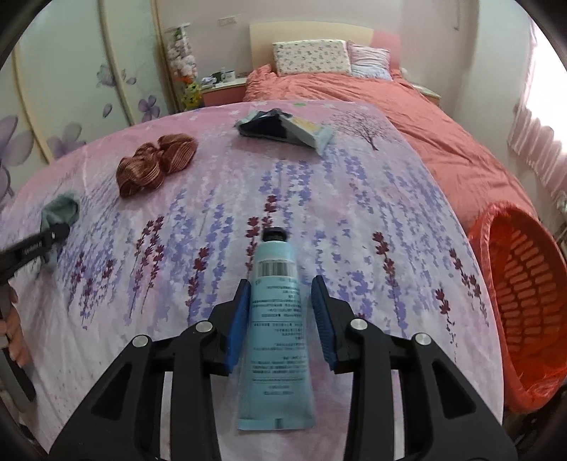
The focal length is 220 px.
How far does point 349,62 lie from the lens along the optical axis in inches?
57.91

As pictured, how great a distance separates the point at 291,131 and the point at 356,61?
6.670 ft

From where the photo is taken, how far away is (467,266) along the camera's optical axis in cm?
12.8

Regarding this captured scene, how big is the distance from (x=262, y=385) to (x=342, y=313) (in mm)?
46

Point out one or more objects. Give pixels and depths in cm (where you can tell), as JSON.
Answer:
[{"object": "orange basket", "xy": [532, 291]}, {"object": "sock", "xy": [60, 211]}, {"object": "light blue tube", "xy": [276, 319], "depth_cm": 9.8}, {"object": "brown patterned scrunchie", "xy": [156, 163], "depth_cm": 19.1}]

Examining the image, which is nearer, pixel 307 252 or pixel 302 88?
pixel 307 252

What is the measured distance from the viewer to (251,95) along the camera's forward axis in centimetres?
121.3

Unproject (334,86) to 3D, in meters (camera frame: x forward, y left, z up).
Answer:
(1.297, -0.369, 1.042)

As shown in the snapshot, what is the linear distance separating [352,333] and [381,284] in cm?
6.7

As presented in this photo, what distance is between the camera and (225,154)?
0.233m

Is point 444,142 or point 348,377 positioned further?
point 444,142

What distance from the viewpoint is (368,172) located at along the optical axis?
0.653 ft

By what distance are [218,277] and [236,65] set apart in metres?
2.265

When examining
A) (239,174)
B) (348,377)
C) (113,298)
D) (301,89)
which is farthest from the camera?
(301,89)

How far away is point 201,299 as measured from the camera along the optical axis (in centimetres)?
12.7

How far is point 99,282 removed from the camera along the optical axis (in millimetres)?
134

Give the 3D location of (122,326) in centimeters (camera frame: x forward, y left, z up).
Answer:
(11.3, 11.4, -6.7)

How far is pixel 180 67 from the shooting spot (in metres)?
1.439
